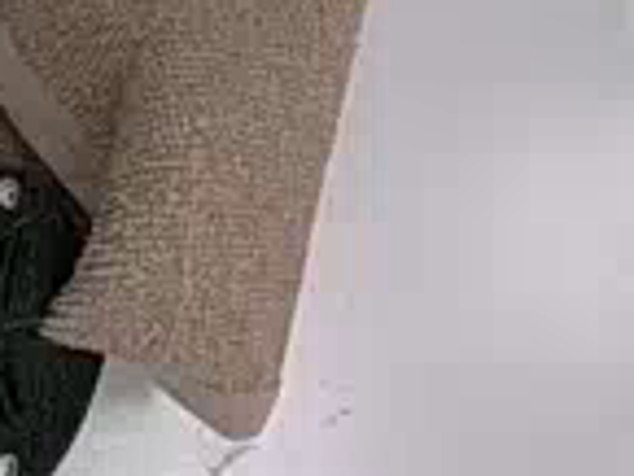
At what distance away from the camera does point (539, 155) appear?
16.38 inches

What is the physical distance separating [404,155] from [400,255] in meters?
0.036

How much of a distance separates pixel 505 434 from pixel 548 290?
71mm

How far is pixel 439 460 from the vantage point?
356mm

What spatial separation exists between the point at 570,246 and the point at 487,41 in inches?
4.41

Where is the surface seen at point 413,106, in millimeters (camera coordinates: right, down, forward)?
(35, -47, 346)

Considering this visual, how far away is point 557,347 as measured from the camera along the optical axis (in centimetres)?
42.9

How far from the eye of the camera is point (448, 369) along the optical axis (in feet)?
1.187

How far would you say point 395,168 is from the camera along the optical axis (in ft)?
1.106

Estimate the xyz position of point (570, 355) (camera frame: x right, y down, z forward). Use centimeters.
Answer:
(12.1, 5.6, 44.0)

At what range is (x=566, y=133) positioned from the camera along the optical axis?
0.435m

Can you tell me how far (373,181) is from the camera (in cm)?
32.9

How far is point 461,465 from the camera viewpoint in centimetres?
36.7

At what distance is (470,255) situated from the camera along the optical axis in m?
0.373

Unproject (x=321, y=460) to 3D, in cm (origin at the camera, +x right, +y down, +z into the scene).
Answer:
(0.2, 7.3, 30.6)
